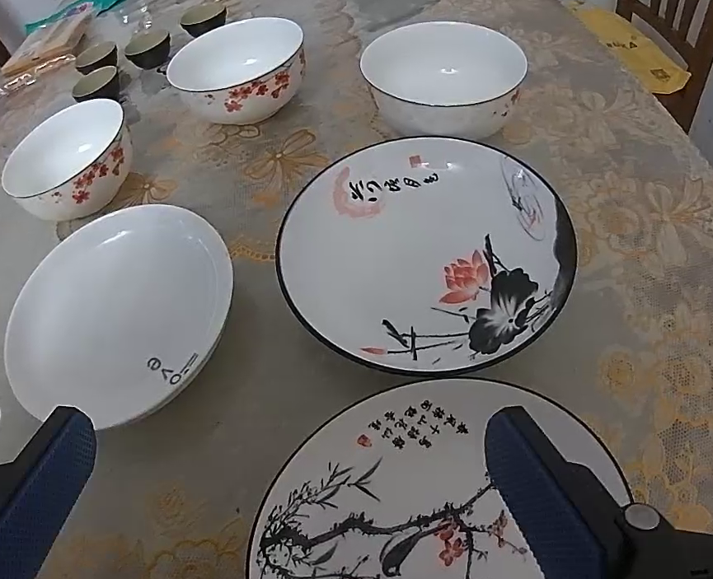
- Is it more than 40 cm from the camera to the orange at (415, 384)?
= can't see any orange
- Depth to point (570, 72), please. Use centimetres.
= 42.9
